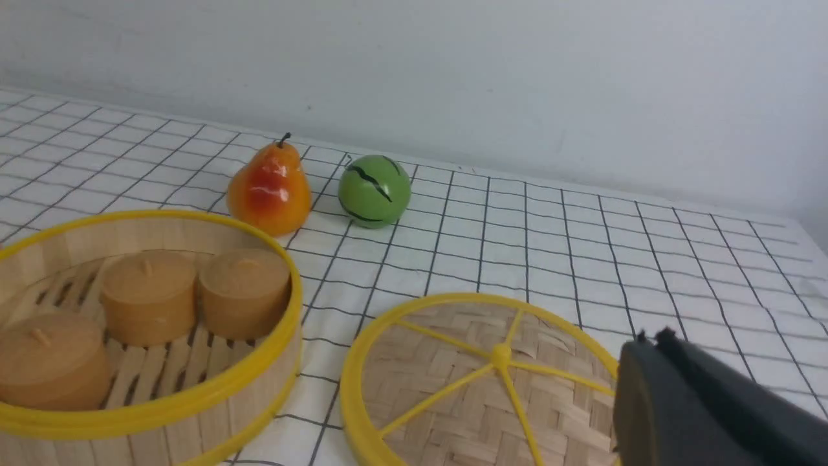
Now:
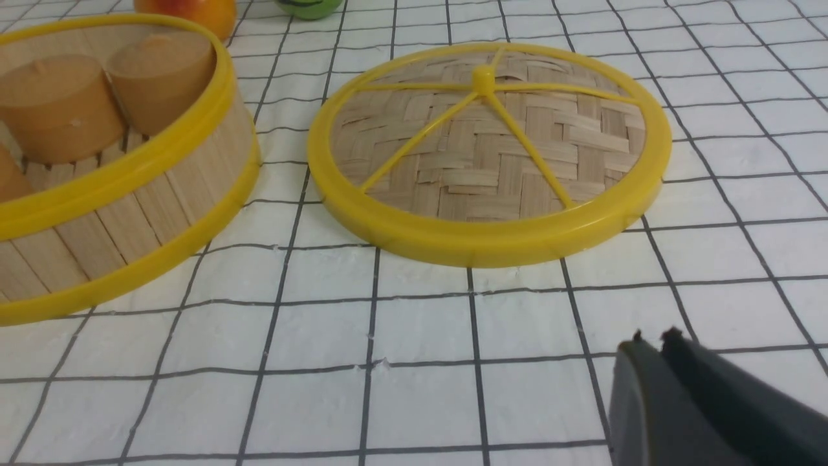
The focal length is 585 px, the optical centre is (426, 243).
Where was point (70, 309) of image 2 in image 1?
out of view
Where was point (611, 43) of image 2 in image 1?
[613, 320]
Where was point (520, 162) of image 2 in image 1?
[517, 444]
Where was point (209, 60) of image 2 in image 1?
[285, 290]
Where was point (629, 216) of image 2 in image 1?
out of view
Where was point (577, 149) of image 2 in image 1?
[567, 441]
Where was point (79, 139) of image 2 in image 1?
[159, 331]
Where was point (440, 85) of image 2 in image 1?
[464, 345]
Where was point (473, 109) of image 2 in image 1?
[487, 379]
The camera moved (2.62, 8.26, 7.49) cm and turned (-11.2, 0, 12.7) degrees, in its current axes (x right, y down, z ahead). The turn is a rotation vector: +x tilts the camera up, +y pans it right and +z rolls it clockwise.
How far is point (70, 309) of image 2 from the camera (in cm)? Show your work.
Same point in image 1: out of view, so can't triangulate
Estimated depth ≈ 30.4 cm
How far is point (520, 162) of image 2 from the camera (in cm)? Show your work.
Same point in image 1: (517, 444)
Lens distortion: small
Corrected for the turn = (517, 444) rotated by (11.2, 0, -12.7) degrees = (541, 300)
Disparity in y = 300 - 162 = 138 px
Pixels from centre = 300 - 243 = 57 px
Depth = (focal length · move down - pixels from centre · move ahead) / disparity = (585 · 8.26 - 57 · 7.49) / 138 = (4832.1 - 426.93) / 138 = 4405.17 / 138 = 31.9 cm
